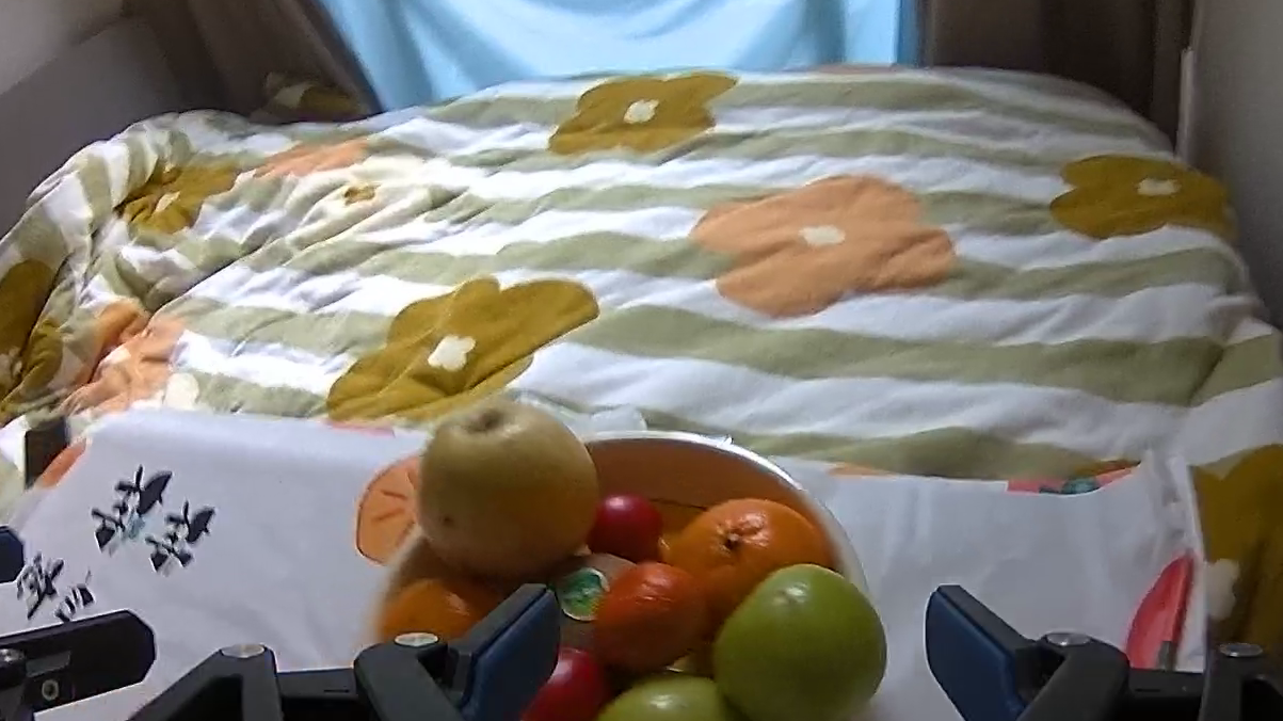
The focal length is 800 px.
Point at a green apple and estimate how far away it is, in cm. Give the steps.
Location: (799, 658)
Edge pixels: (746, 715), (861, 593)
Apparent size = √((861 − 746)² + (715 − 593)²) = 168 px
Actual size ≈ 5.2 cm
Distance from the camera = focal length × actual size ÷ apparent size = 800 × 5.2 ÷ 168 = 24.8 cm
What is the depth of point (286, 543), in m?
0.37
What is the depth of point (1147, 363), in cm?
64.1
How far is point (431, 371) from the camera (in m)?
0.78
